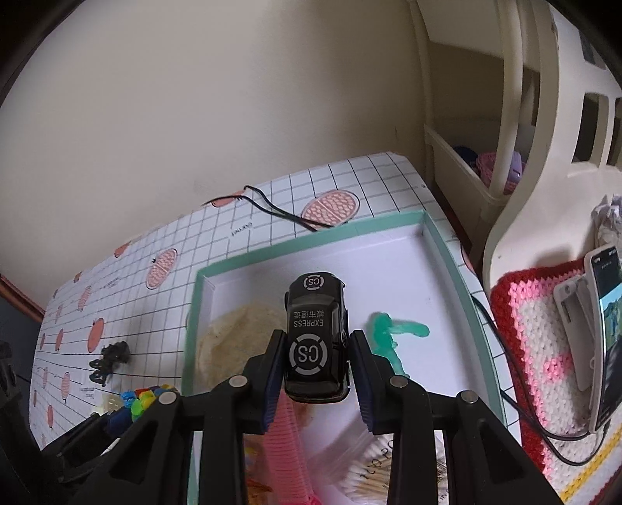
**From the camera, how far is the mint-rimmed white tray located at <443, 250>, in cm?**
17.0 cm

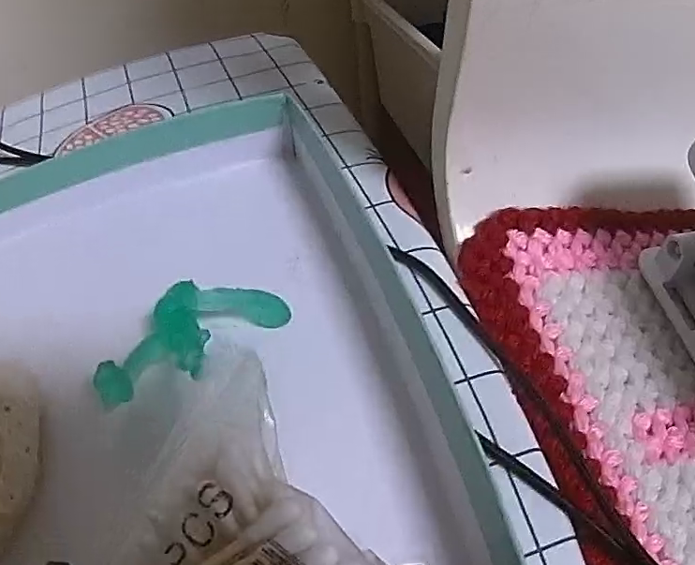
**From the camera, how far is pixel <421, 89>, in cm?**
35.4 cm

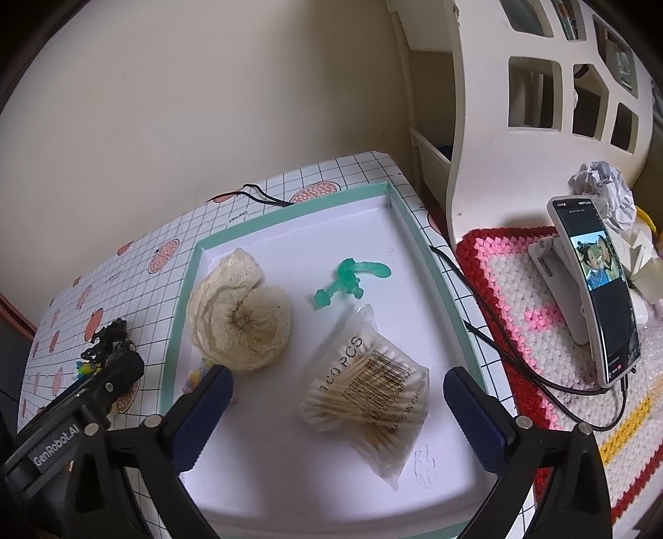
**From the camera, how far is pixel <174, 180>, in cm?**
40.9 cm

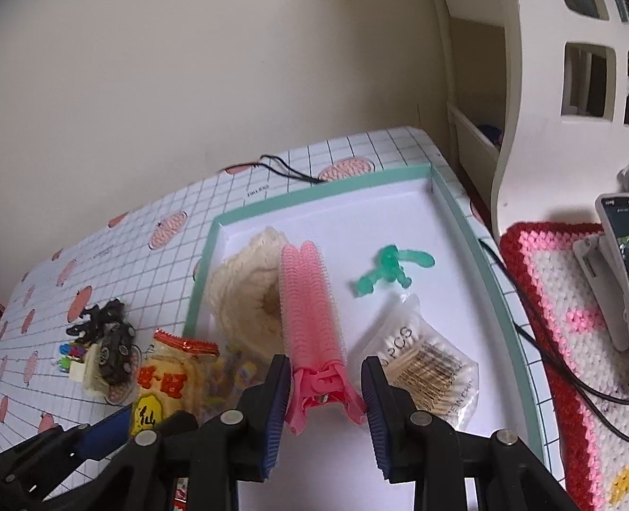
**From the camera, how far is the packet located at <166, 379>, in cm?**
13.0 cm

